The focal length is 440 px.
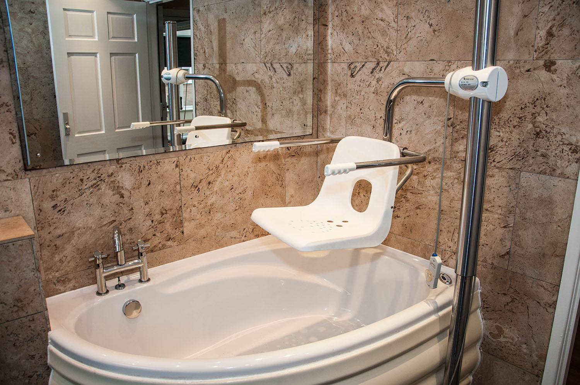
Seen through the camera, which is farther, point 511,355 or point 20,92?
point 511,355

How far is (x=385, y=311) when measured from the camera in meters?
1.94

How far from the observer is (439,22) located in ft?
5.66

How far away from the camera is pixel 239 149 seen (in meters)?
1.99

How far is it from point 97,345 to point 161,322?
1.42ft

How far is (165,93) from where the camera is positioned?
172 cm

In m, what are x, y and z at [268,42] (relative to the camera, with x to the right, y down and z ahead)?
(-0.10, -0.69, 2.04)

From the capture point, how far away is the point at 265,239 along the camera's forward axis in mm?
2145

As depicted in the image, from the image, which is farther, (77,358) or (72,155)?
(72,155)

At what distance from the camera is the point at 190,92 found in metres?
1.81

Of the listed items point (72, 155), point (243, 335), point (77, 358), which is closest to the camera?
point (77, 358)

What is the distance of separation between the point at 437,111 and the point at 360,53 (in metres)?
0.48

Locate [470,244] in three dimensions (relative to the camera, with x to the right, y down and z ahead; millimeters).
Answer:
(553, 158, 1354)

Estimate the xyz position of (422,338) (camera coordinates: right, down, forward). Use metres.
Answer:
(0.44, 0.49, 1.48)

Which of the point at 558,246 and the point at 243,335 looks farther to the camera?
the point at 243,335

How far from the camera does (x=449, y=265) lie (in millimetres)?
1860

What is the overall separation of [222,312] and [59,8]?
128cm

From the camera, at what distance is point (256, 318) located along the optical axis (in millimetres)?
1975

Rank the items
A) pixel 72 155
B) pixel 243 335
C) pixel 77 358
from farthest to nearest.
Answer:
pixel 243 335 > pixel 72 155 > pixel 77 358

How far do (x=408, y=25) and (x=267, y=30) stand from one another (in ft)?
2.06

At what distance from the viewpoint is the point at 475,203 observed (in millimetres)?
1329

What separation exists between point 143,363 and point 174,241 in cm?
71

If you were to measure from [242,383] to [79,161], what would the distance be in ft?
3.04
